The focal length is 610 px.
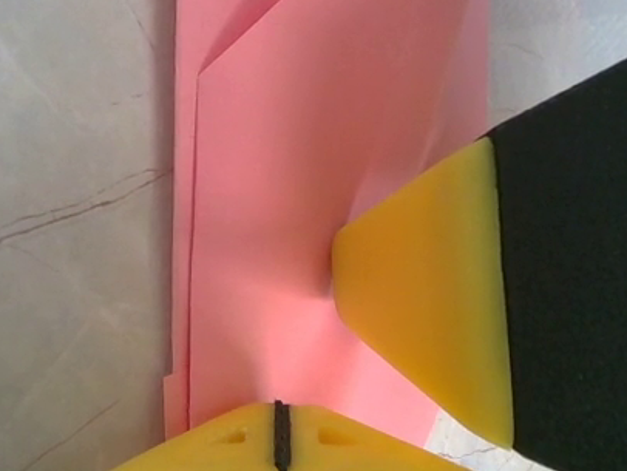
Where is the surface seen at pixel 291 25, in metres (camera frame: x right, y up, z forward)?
(-0.004, 0.034, 0.097)

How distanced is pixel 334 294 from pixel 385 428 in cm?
3.8

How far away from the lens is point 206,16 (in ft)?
0.28

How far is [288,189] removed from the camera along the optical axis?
0.10 meters

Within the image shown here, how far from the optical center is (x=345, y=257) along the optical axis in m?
0.10

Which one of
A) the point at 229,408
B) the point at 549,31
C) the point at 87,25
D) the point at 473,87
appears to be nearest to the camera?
the point at 87,25

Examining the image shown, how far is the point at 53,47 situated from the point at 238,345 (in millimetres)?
51

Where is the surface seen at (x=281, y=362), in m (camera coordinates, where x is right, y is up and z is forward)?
(-0.005, -0.021, 0.102)

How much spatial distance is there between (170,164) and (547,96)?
13.3cm

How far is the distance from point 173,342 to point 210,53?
0.04 metres

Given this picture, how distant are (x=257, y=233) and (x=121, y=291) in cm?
2.4

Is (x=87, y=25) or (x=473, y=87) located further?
(x=473, y=87)

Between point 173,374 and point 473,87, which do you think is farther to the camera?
point 473,87

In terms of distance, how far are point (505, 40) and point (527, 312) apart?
10.6cm

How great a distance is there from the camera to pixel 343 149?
11.0 centimetres

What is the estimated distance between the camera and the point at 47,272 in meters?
0.07

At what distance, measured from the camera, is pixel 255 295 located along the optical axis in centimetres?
9.7

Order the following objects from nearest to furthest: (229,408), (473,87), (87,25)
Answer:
(87,25) < (229,408) < (473,87)

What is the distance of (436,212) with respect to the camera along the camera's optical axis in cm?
8.0

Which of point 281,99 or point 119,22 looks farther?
point 281,99

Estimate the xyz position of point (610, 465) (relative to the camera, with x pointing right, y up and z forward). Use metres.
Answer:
(0.031, -0.024, 0.066)

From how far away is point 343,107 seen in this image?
0.356ft

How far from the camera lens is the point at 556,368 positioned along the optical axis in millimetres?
70
